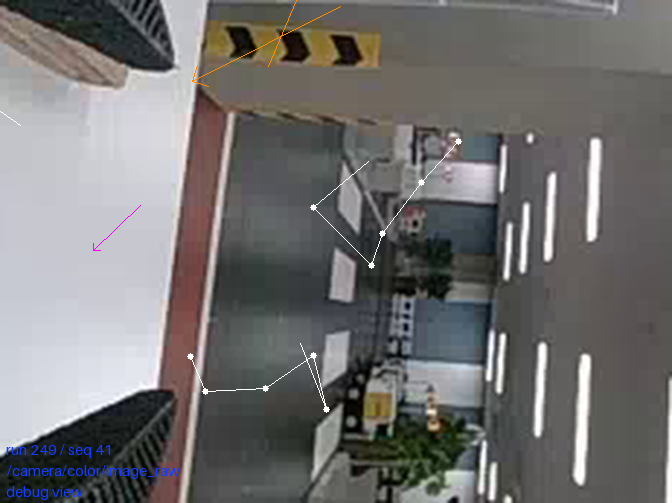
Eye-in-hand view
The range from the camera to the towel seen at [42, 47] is 1.3 feet.
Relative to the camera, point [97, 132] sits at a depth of 1.6 feet.
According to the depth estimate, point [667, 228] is 13.8 feet from the camera.
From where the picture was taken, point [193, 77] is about 2.1 feet away.
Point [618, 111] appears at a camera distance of 8.0 feet.
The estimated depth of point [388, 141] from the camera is 23.4 feet.
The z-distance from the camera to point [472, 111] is 8.7 feet.
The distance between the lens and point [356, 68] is 7.7 feet.
